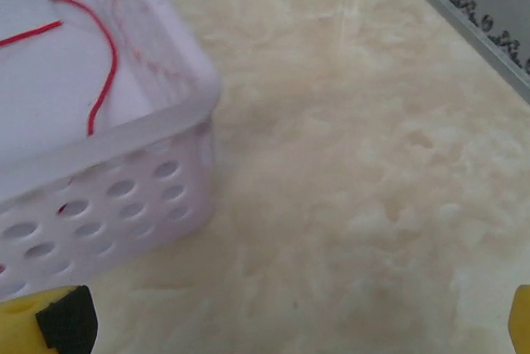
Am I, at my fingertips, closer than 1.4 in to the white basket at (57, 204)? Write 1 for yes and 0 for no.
0
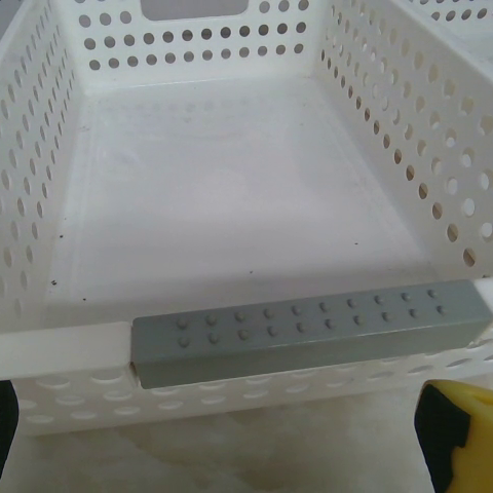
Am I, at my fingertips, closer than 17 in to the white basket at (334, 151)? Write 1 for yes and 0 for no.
1
